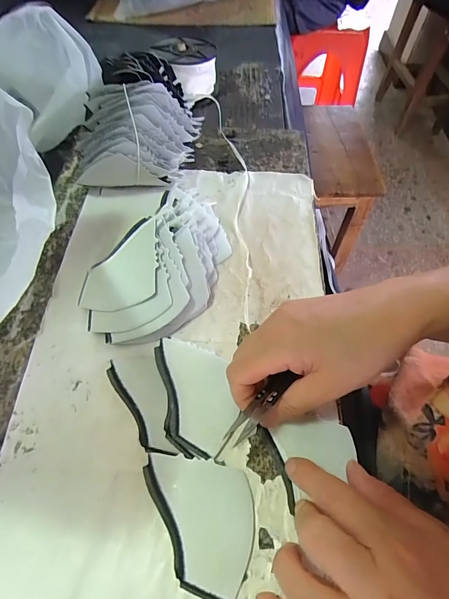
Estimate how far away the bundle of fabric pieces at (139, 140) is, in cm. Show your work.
Endpoints: (80, 136), (199, 135)
Real size ≈ 13.2 cm
Apparent size = √((199 - 80)² + (136 - 135)²) = 119 px
Focal length ≈ 360 px
Distance = focal length × real size / apparent size = 360 × 13.2 / 119 = 39.9 cm
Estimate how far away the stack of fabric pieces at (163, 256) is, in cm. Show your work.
Endpoints: (210, 205), (88, 330)
Real size ≈ 16.2 cm
Apparent size = √((210 - 88)² + (330 - 205)²) = 175 px
Distance = focal length × real size / apparent size = 360 × 16.2 / 175 = 33.3 cm
